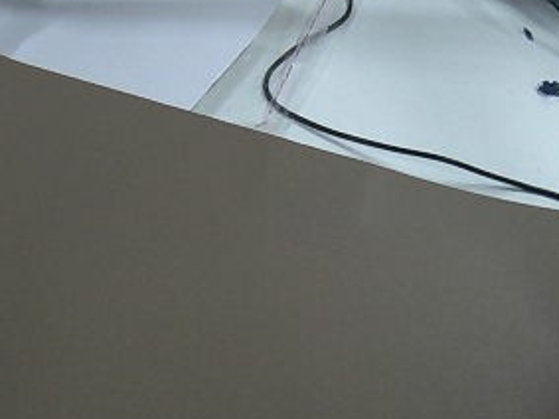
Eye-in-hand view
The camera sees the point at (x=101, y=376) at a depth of 0.27 m.
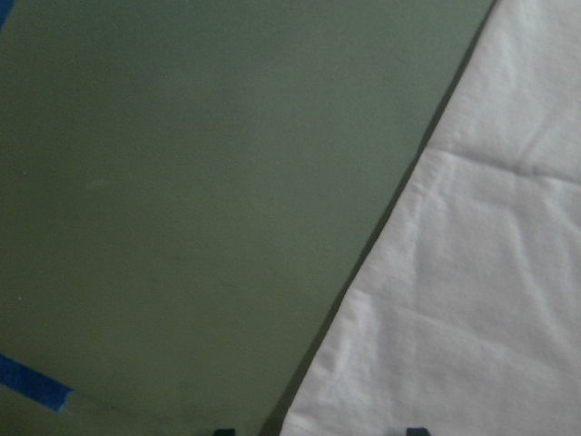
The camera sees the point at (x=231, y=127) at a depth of 0.16 m.
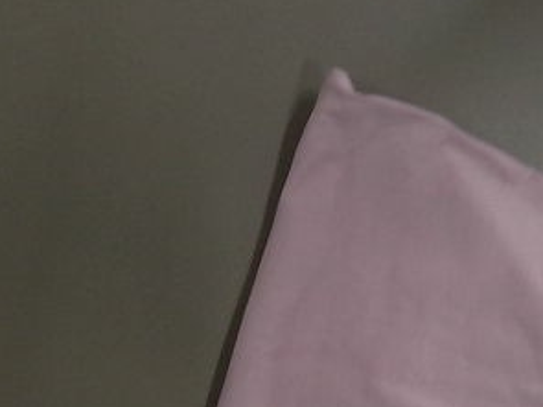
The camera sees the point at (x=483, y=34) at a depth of 0.36 m.
